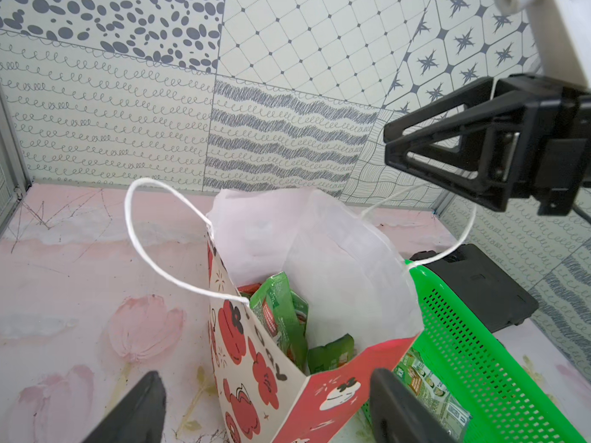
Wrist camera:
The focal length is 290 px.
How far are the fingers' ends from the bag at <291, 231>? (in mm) 297
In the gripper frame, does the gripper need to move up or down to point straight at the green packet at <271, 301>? down
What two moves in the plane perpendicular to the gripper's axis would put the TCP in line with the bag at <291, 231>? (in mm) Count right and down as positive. +32, +96
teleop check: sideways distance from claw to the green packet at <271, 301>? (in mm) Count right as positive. +5
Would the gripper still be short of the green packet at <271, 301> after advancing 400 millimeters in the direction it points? no
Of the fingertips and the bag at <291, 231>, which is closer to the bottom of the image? the fingertips
